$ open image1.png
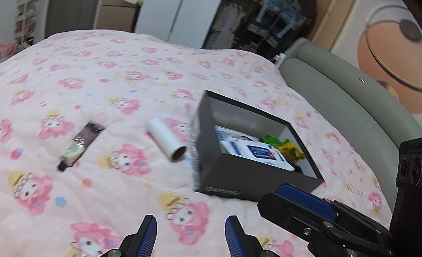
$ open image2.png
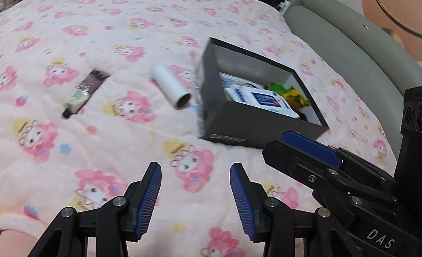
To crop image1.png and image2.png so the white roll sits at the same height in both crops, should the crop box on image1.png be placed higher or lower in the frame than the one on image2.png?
lower
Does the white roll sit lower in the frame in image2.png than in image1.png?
no
